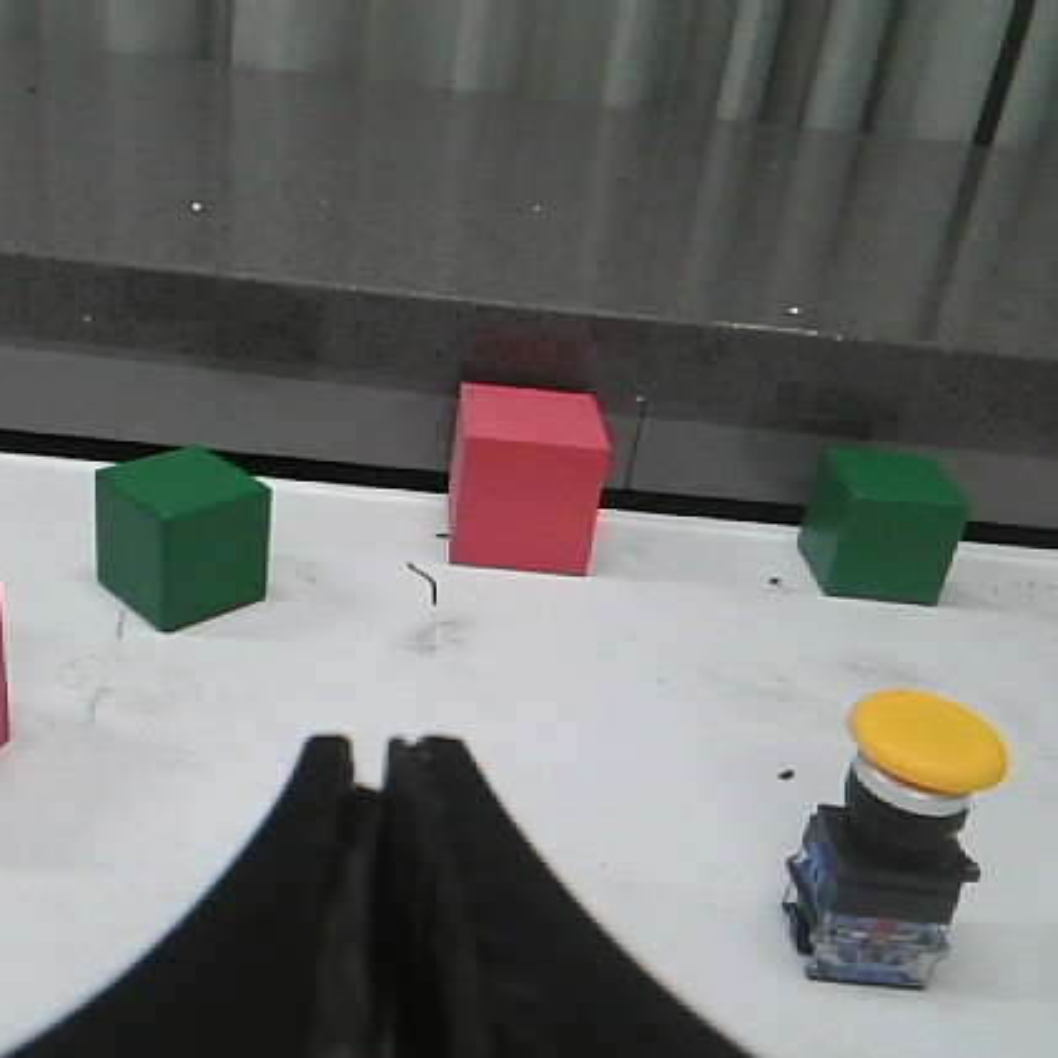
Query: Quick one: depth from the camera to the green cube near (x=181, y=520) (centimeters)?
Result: 43.6 cm
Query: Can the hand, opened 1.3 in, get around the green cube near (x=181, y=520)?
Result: no
